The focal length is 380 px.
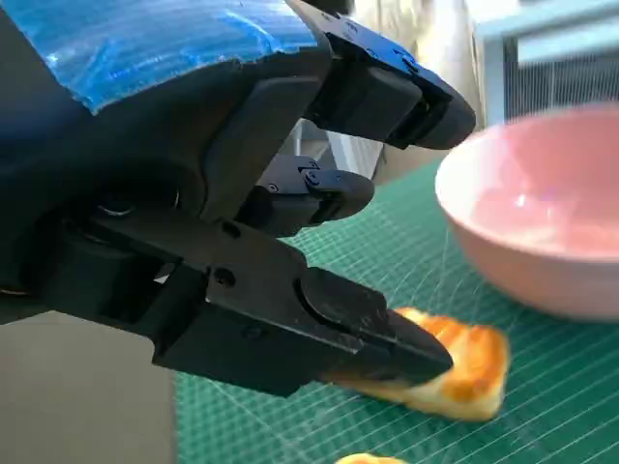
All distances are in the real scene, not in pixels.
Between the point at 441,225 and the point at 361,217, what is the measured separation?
9.9cm

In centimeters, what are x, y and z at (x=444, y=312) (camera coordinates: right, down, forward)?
(11.1, 6.4, 30.7)

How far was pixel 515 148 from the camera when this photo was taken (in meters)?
0.330

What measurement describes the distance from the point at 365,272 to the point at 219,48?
336mm

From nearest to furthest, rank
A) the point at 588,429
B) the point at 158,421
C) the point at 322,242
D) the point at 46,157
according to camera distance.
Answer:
the point at 46,157 < the point at 588,429 < the point at 158,421 < the point at 322,242

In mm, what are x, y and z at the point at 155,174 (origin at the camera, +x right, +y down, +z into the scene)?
(-25, -10, 62)

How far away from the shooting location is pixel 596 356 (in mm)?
242

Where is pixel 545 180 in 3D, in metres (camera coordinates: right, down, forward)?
(0.213, -0.049, 0.336)

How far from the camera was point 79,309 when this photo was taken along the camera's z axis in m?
0.064

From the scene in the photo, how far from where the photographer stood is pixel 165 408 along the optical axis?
12.90 inches

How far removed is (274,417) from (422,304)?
150 mm

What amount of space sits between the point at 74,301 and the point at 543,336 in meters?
0.293

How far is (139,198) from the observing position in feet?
0.206

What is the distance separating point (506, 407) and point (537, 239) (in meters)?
0.155

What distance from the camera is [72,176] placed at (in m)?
0.053

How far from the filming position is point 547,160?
333 mm

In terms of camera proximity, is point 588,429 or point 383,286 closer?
point 588,429

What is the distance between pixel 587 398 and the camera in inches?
8.78

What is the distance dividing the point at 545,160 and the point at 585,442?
0.745ft

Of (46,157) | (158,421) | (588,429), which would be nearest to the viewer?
(46,157)

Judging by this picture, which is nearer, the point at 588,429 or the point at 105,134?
the point at 105,134

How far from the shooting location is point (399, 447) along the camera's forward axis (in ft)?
0.765

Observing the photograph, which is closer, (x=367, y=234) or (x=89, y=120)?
(x=89, y=120)
